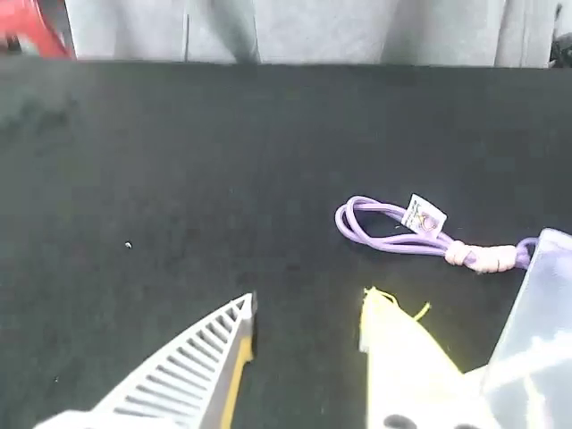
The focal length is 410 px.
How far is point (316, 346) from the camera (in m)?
0.273
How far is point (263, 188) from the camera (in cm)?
34.9
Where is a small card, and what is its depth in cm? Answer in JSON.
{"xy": [424, 218], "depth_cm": 31.6}
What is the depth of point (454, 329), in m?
0.280
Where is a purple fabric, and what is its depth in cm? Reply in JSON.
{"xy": [412, 243], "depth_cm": 31.6}
